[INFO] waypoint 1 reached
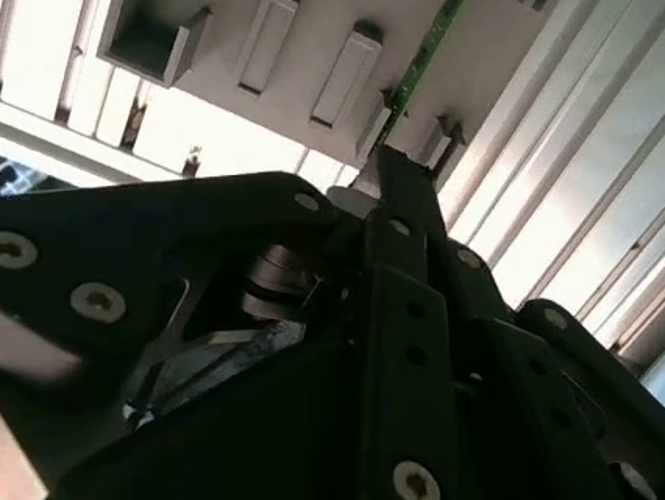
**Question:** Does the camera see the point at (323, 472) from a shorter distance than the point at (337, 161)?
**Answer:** Yep.

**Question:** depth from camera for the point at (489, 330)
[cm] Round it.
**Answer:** 10 centimeters.

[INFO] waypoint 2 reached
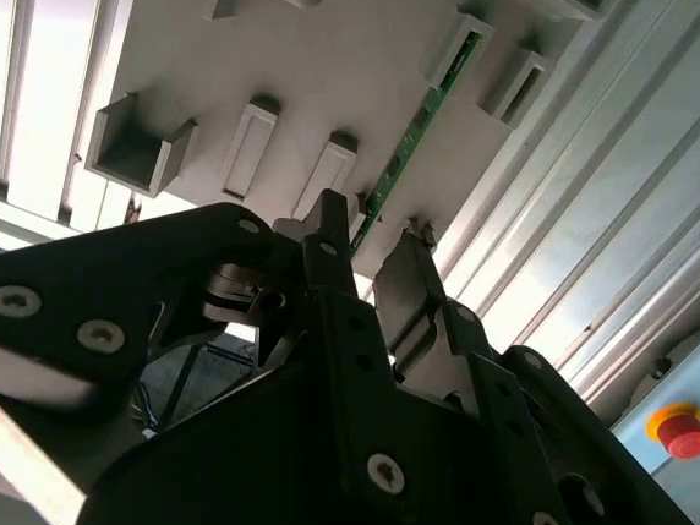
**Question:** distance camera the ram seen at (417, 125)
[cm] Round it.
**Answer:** 26 centimeters.

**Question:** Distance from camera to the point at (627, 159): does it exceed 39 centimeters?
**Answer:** Nope.

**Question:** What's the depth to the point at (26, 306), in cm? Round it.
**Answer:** 7 centimeters.

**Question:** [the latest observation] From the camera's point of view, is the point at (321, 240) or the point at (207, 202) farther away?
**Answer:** The point at (207, 202).

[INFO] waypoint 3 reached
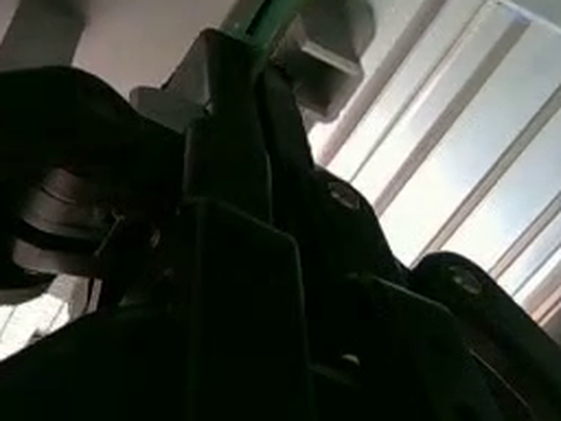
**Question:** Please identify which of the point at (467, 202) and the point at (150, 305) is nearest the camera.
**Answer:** The point at (150, 305).

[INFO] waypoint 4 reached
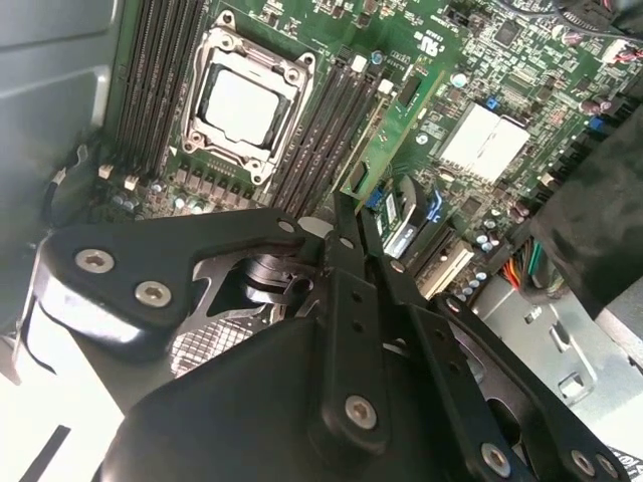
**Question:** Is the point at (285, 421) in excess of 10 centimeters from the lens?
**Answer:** Nope.

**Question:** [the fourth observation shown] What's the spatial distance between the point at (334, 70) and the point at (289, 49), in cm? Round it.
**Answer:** 3 centimeters.

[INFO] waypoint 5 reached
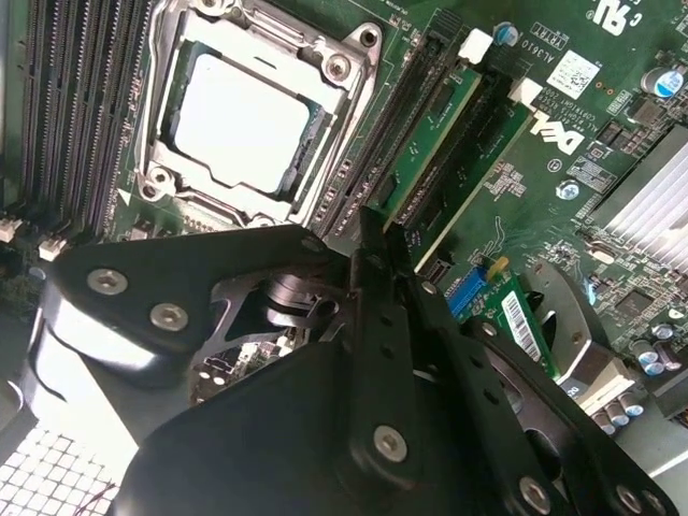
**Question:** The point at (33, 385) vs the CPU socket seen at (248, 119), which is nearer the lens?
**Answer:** The point at (33, 385).

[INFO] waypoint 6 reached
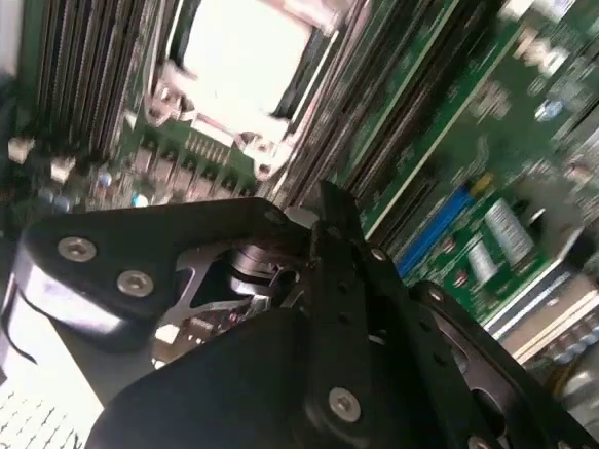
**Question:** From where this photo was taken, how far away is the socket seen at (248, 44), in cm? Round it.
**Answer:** 16 centimeters.

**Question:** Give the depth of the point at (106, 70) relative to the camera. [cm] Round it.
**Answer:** 18 centimeters.

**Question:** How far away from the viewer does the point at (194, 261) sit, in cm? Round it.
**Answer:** 9 centimeters.

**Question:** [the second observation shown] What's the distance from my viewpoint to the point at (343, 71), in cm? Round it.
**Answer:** 25 centimeters.

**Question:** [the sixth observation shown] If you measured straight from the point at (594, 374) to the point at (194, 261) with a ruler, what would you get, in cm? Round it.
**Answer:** 24 centimeters.

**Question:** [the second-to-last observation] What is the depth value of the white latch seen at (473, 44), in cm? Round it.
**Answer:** 12 centimeters.

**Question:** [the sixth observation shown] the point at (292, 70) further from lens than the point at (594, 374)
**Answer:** Nope.

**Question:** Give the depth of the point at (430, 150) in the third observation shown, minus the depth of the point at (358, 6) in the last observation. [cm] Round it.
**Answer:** 28 centimeters.

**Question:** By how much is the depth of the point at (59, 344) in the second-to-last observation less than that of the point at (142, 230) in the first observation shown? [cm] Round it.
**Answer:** 2 centimeters.

